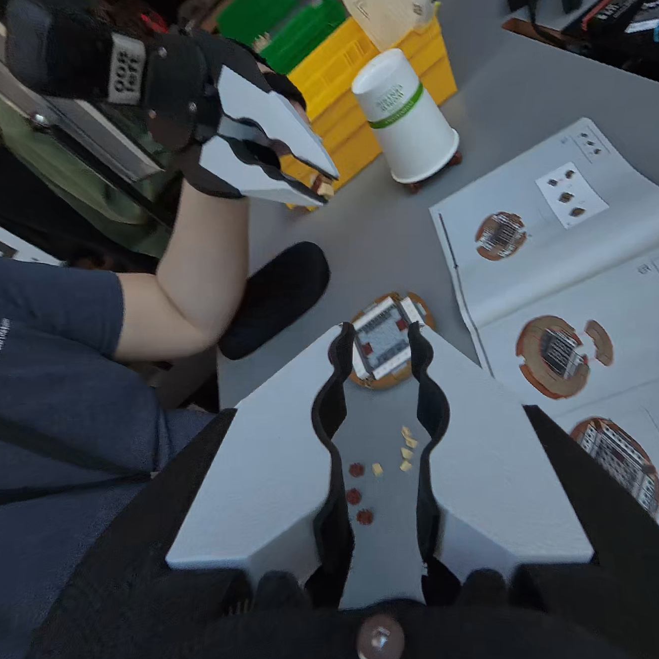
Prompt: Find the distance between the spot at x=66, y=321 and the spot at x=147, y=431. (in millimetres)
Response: ~138 millimetres

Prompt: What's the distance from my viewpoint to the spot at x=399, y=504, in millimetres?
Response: ~307 millimetres

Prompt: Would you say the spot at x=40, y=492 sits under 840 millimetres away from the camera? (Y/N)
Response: Y

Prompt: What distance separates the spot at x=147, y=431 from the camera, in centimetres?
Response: ~43.9 centimetres

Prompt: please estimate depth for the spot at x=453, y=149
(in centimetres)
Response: ~47.1 centimetres

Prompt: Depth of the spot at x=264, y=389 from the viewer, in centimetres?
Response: ~10.3 centimetres

